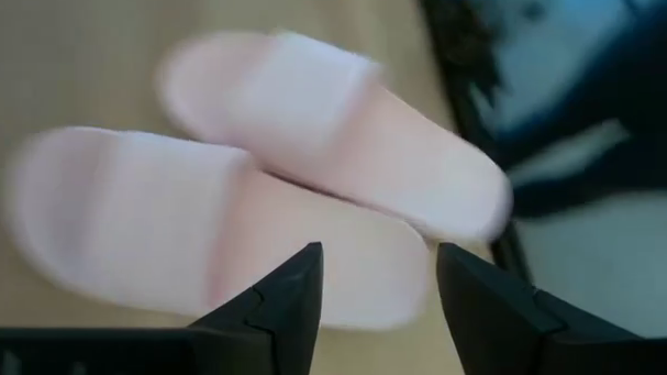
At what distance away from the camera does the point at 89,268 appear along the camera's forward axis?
168mm

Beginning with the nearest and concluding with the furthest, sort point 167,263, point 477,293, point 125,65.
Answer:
point 477,293, point 167,263, point 125,65

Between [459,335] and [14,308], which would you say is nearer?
[459,335]

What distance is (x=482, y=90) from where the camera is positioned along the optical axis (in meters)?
0.313

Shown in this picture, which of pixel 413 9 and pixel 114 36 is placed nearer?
pixel 114 36

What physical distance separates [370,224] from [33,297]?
206 mm

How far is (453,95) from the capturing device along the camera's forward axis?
1.016 ft

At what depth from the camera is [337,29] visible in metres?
0.303

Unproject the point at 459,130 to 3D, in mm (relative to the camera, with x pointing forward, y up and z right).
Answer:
(301, 49, 108)

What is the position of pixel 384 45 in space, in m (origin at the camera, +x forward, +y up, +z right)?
(0.309, 0.123, 0.044)

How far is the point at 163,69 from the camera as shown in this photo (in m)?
0.262

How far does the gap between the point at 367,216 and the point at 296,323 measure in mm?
160

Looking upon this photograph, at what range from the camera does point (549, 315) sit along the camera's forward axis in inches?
2.34

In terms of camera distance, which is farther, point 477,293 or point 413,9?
point 413,9

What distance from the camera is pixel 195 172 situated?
18.1cm

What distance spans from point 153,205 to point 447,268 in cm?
14.5

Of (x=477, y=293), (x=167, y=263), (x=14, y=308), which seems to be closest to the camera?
(x=477, y=293)

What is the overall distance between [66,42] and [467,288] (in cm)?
30.5

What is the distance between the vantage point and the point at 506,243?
0.291 metres

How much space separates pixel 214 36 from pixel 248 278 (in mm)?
189

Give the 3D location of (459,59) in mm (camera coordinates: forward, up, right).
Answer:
(309, 111, 110)

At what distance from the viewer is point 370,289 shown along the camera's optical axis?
22.1cm

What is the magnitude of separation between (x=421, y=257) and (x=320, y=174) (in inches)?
3.43
